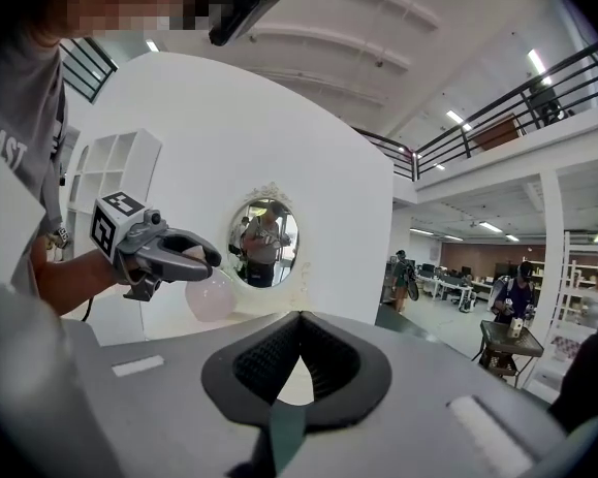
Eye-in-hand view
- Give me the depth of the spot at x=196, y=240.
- approximately 22.6 centimetres
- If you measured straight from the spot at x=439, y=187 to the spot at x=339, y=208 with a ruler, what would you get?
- approximately 240.4 centimetres
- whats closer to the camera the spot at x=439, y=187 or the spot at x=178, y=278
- the spot at x=178, y=278
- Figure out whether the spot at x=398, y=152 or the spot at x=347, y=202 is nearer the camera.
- the spot at x=347, y=202
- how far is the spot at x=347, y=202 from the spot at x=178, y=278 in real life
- approximately 104.5 centimetres
